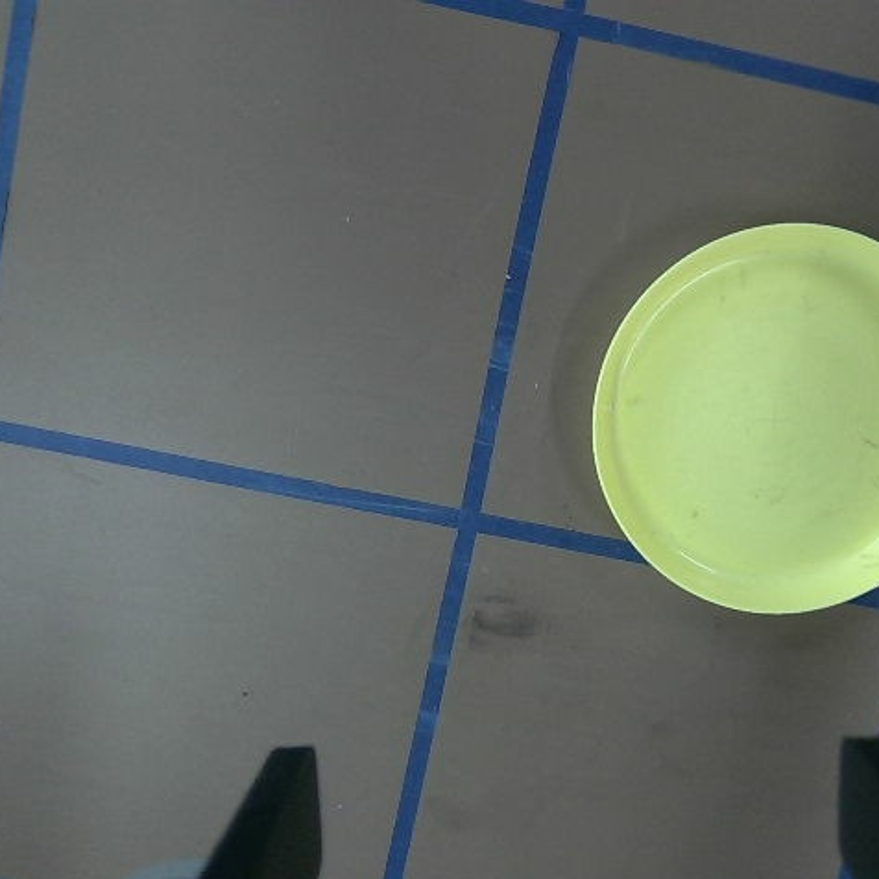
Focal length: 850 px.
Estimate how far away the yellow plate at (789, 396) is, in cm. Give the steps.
Physical span ~ 18.6 cm
Opposite edges: (785, 224), (785, 612)
Apparent span = 612 - 224 = 388 px
Distance from the camera = focal length * physical span / apparent span = 850 * 18.6 / 388 = 40.7 cm
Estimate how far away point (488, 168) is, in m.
0.40
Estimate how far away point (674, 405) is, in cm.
41.4
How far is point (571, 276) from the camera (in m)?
0.41
